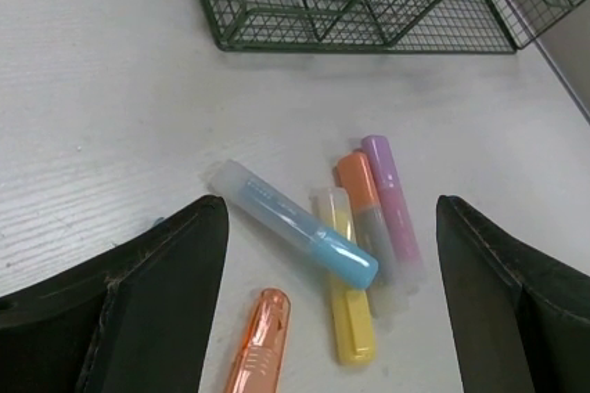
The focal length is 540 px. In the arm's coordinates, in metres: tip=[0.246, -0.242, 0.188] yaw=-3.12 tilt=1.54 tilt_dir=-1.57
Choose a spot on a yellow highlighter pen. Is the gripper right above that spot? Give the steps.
Yellow highlighter pen: pixel (355, 335)
Where the gripper would land: (151, 361)
Offset right in the picture ≈ 0.114 m
Offset up in the picture ≈ 0.029 m
Picture right, in the arm's axes = (cos(yaw), sin(yaw)) = (cos(-3.12), sin(-3.12)) = (-1.000, -0.022)
Picture up, in the arm's axes = (-sin(yaw), cos(yaw)) = (0.022, -1.000)
Move = offset right * picture right + offset up * picture up = 0.114 * (-1.000, -0.022) + 0.029 * (0.022, -1.000) = (-0.113, -0.032) m
New position = tip + move = (0.246, -0.242) + (-0.113, -0.032) = (0.133, -0.274) m
Length of the move = sqrt((-0.113)^2 + (-0.032)^2) = 0.117 m
Lined up (within 0.02 m)? 0.117 >= 0.02, so no
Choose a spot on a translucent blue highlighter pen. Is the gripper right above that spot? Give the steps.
Translucent blue highlighter pen: pixel (244, 190)
Where the gripper would land: (151, 361)
Offset right in the picture ≈ 0.030 m
Offset up in the picture ≈ 0.102 m
Picture right, in the arm's axes = (cos(yaw), sin(yaw)) = (cos(-3.12), sin(-3.12)) = (-1.000, -0.022)
Picture up, in the arm's axes = (-sin(yaw), cos(yaw)) = (0.022, -1.000)
Move = offset right * picture right + offset up * picture up = 0.030 * (-1.000, -0.022) + 0.102 * (0.022, -1.000) = (-0.028, -0.103) m
New position = tip + move = (0.246, -0.242) + (-0.028, -0.103) = (0.218, -0.345) m
Length of the move = sqrt((-0.028)^2 + (-0.103)^2) = 0.107 m
Lined up (within 0.02 m)? 0.107 >= 0.02, so no
